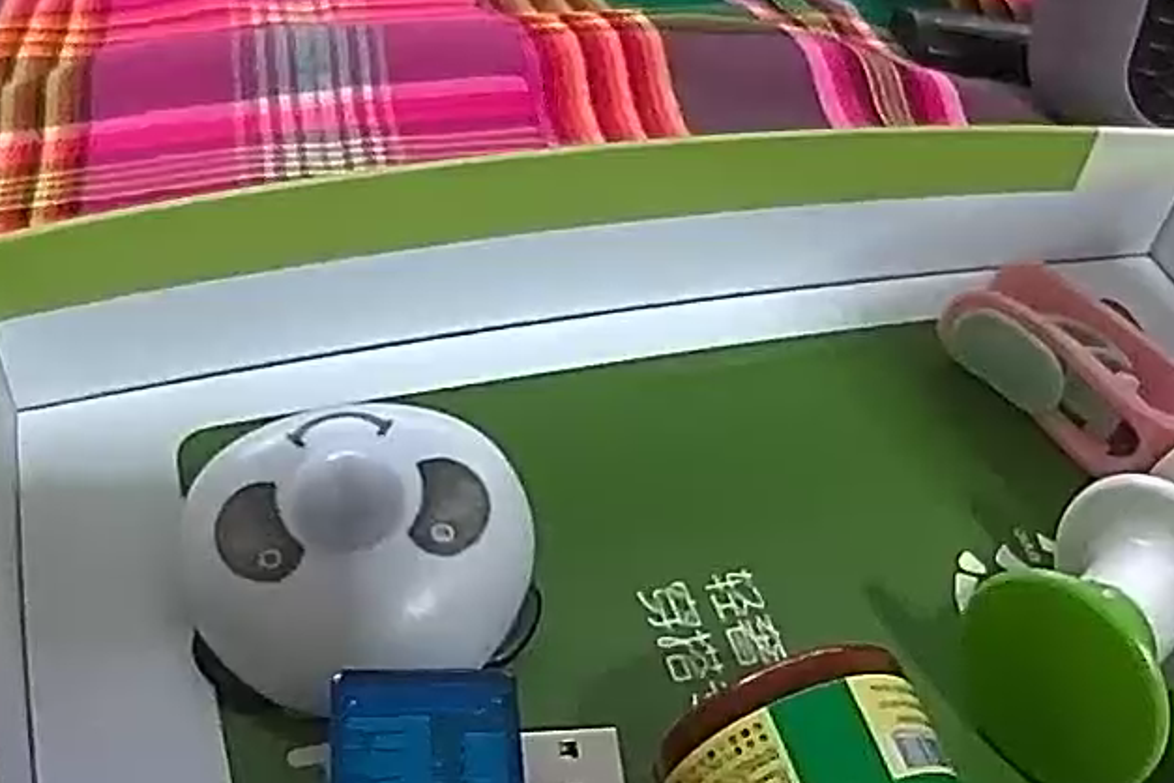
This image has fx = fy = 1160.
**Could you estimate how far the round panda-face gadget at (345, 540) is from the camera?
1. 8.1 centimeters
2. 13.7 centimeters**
2

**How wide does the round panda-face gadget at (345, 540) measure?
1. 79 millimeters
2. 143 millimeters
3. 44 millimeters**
3

